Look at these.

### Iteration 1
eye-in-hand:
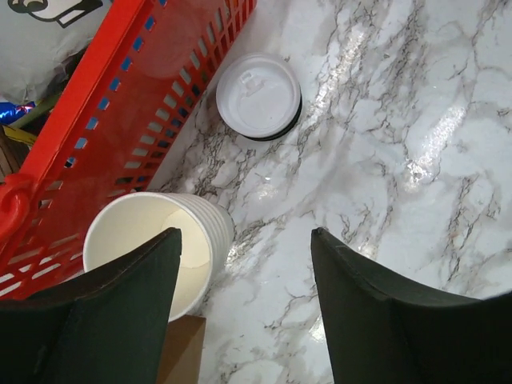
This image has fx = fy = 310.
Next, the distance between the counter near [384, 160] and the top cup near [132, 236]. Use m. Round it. 0.30 meters.

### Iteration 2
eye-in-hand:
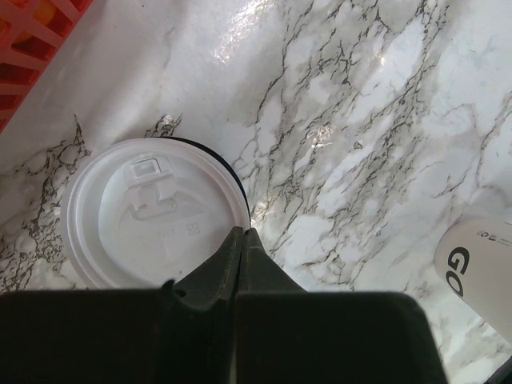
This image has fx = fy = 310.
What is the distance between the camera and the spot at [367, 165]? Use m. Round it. 0.22 meters.
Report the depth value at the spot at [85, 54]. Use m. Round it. 0.17 meters.

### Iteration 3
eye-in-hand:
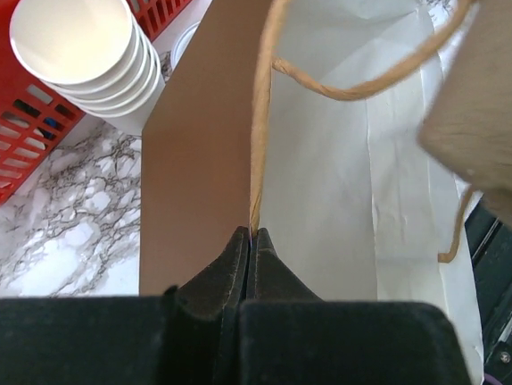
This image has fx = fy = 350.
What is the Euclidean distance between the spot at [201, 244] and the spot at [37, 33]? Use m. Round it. 0.22 meters.

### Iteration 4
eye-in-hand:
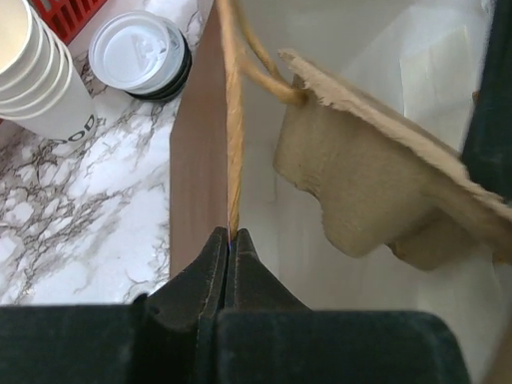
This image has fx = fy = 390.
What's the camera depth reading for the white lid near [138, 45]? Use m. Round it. 0.43 meters.
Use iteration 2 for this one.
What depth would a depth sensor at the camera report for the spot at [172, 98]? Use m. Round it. 0.18 meters.
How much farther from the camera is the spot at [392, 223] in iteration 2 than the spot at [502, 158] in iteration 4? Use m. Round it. 0.14 meters.
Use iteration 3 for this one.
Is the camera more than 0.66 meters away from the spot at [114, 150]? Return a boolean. False
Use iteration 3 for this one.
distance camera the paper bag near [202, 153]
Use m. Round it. 0.20 meters.
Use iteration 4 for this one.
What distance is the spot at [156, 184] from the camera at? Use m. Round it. 0.44 meters.
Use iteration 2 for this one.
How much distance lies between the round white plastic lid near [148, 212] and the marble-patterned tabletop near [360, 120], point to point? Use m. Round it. 0.15 meters.
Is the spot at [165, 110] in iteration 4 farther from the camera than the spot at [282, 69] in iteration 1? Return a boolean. True
